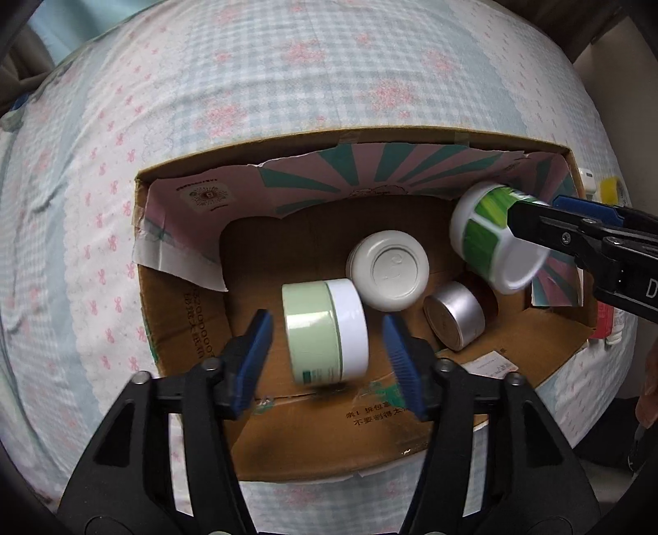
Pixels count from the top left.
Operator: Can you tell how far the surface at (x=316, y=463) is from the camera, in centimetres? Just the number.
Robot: 9.9
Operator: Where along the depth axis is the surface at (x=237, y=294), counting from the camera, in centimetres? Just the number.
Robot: 18.6
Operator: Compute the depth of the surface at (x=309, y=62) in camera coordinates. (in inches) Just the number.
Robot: 8.3
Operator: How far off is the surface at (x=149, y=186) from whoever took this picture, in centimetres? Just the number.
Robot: 10.1
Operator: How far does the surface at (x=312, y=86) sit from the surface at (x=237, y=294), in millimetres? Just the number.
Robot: 203
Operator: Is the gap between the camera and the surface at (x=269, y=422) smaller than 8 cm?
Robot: No
